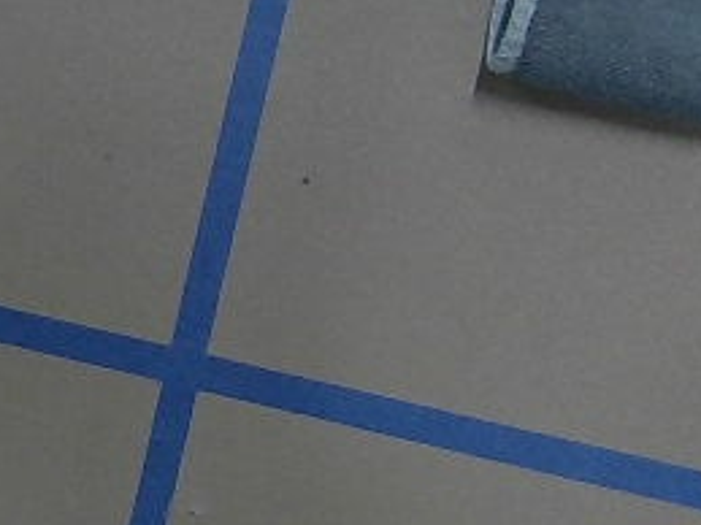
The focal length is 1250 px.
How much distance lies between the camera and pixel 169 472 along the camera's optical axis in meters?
0.338

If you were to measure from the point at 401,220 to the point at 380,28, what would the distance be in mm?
51

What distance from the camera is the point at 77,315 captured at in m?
0.337

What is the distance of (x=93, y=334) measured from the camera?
33.7 centimetres

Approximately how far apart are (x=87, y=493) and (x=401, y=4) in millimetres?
157

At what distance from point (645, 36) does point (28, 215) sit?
6.59 inches

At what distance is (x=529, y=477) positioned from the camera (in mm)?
339

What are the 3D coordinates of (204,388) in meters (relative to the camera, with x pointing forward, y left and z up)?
(0.338, 0.040, -0.034)

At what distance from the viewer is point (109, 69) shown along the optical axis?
33.6 centimetres

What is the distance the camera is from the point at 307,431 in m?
0.338

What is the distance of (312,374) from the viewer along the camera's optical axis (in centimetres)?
33.8

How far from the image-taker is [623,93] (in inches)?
12.81

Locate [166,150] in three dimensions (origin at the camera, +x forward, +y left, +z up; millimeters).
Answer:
(337, 50, 31)

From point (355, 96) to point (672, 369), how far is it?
0.109 m

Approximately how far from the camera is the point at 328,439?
338 mm

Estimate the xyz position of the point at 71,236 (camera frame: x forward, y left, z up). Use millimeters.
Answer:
(337, 76, 7)

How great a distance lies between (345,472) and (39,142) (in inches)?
4.82

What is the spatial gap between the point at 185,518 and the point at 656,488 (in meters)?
0.125
